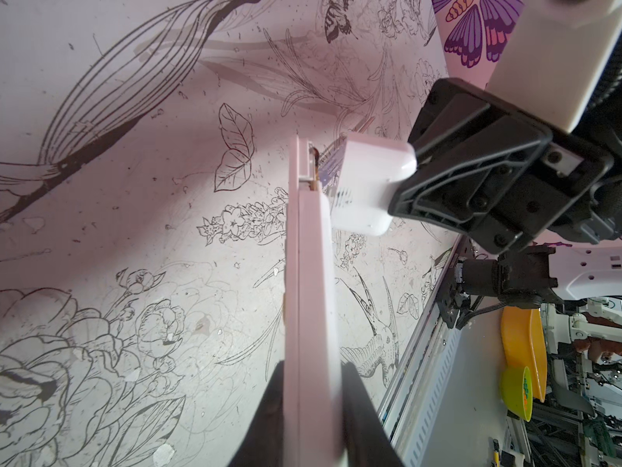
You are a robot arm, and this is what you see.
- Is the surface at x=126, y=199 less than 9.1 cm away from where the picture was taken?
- no
